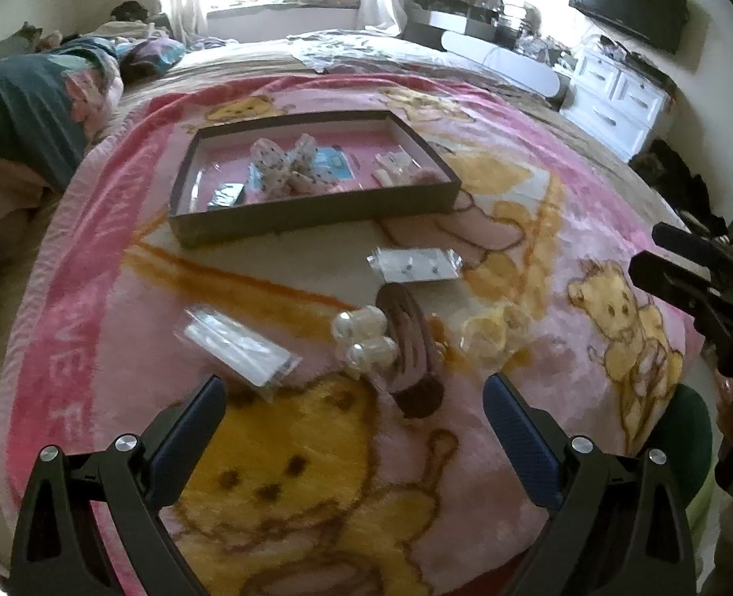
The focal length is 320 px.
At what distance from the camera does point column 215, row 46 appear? Depth: 60.8 in.
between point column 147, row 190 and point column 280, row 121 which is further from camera Probably point column 280, row 121.
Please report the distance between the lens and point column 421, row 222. That's 12.8 in.
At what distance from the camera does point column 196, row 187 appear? I'd say 13.0 in.
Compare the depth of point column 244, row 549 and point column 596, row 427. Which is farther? I think point column 596, row 427.
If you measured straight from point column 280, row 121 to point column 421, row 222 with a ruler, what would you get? About 10.6 in, straight-line.
